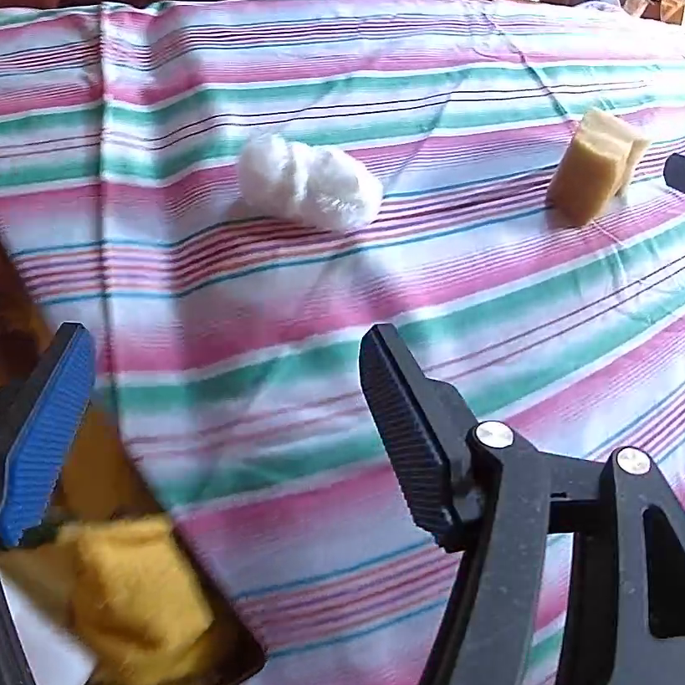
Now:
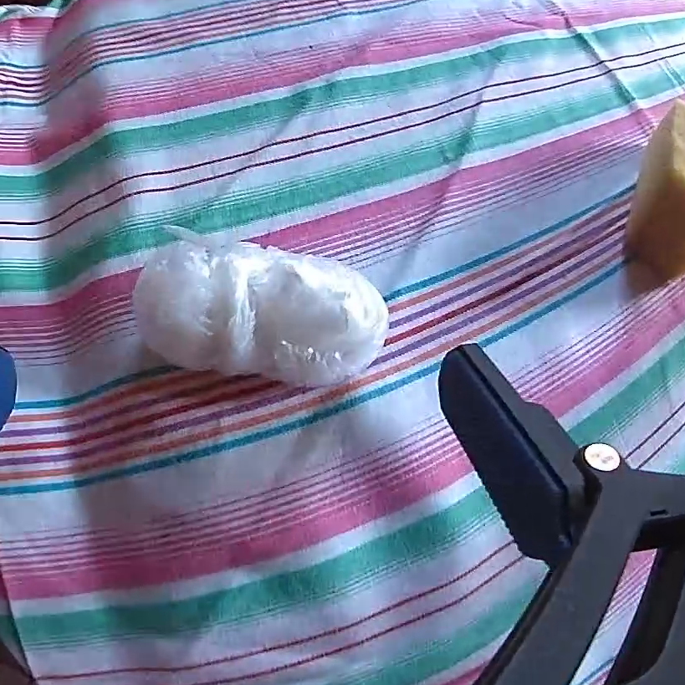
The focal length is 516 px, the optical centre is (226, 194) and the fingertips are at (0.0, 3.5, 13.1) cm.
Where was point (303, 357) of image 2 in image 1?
[332, 205]
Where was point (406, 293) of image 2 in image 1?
[392, 197]
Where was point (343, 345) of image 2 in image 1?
[356, 201]
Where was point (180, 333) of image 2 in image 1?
[264, 181]
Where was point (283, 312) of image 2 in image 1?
[323, 174]
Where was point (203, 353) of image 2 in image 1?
[274, 193]
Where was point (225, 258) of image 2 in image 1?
[287, 145]
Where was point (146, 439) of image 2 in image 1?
[229, 259]
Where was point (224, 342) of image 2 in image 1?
[287, 189]
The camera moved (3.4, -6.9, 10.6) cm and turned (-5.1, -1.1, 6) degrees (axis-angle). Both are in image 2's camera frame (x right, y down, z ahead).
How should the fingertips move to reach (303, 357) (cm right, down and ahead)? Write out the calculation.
Same point in image 1: (332, 205)
Lens distortion: small
Without the rotation = (332, 205) rotated by (5.1, 1.1, -6) degrees = (341, 147)
Shift in y = 147 - 357 = -210 px
Pixels from centre = 147 - 194 = -47 px
Depth = (focal length * move down - pixels from centre * move ahead) / shift = (516 * (-6.9) - (-47) * 10.6) / (-210) = (-3560.4 - (-498.2)) / (-210) = -3062.2 / (-210) = 14.6 cm
Right of the camera: about 2.3 cm
Down from the camera: about 4.8 cm
From the fingertips = (right, down, depth) - fingertips = (2.3, 4.8, 14.6) - (0.0, 3.5, 13.1) = (2.3, 1.3, 1.5) cm
Would closing now pinch that exact spot? maybe
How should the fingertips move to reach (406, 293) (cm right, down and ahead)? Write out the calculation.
Same point in image 1: (392, 197)
Lens distortion: small
Without the rotation = (392, 197) rotated by (5.1, 1.1, -6) degrees = (401, 133)
Shift in y = 133 - 293 = -160 px
Pixels from centre = 133 - 194 = -61 px
Depth = (focal length * move down - pixels from centre * move ahead) / shift = (516 * (-6.9) - (-61) * 10.6) / (-160) = (-3560.4 - (-646.6)) / (-160) = -2913.8 / (-160) = 18.2 cm
Right of the camera: about 6.7 cm
Down from the camera: about 3.7 cm
From the fingertips = (right, down, depth) - fingertips = (6.7, 3.7, 18.2) - (0.0, 3.5, 13.1) = (6.7, 0.2, 5.1) cm
Would closing now pinch that exact spot? no
